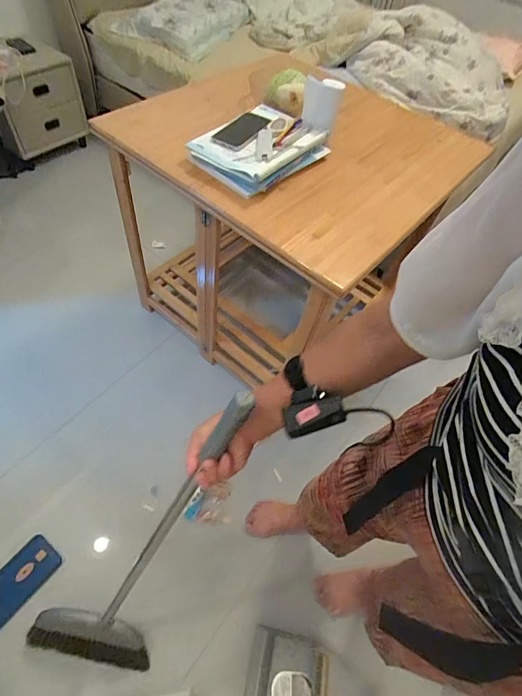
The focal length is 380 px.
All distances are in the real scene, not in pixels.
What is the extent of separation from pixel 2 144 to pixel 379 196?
7.900ft

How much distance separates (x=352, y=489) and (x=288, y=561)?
65.7 centimetres

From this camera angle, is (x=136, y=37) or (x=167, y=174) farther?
(x=136, y=37)

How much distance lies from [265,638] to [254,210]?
1039 millimetres

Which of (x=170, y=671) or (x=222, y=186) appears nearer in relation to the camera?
(x=222, y=186)

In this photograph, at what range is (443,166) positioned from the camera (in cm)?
102.4

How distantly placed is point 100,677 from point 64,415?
3.244 feet

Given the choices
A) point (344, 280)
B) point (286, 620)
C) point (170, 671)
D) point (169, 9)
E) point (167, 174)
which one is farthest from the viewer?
point (169, 9)

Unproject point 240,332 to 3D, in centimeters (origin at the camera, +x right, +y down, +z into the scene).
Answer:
(-8.2, -6.4, 147.6)

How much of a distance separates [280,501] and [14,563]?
0.78m

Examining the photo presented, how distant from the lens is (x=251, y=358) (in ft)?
4.78

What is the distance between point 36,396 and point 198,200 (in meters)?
1.25

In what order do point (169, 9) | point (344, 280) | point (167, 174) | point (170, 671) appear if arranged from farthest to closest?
point (169, 9) → point (170, 671) → point (167, 174) → point (344, 280)

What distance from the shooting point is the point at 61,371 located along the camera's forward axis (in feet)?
5.13

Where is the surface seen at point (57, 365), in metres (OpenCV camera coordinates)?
(-0.844, 0.072, 1.549)

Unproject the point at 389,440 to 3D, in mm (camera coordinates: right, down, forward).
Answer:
(191, 138, 579)

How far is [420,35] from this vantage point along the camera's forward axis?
164.2 cm

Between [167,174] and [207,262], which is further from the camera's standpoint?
[207,262]

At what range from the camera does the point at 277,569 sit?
1170 mm

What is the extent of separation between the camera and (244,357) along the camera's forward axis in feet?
4.75

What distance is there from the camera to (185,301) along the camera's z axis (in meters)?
1.64

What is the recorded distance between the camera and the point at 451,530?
0.36 m

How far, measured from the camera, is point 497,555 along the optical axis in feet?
0.94
